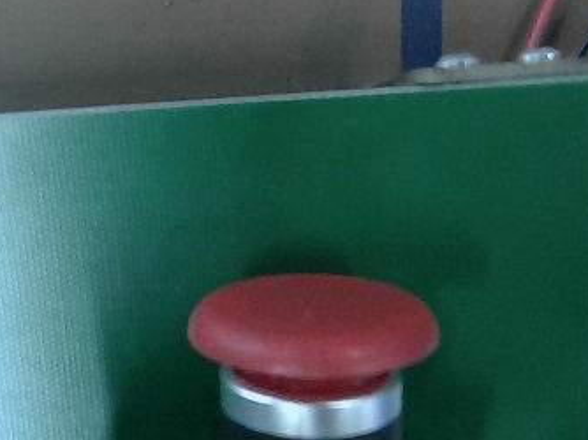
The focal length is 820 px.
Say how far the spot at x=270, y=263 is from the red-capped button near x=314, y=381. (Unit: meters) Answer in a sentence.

The actual distance between the spot at x=270, y=263 and the red-capped button near x=314, y=381 is close to 0.030 m.

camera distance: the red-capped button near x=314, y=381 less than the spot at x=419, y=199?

Yep

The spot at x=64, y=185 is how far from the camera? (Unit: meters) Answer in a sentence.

The depth of the spot at x=64, y=185 is 0.150 m.

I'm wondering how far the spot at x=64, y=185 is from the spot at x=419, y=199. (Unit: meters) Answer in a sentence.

The segment joining the spot at x=419, y=199 and the spot at x=64, y=185 has a length of 0.065 m.

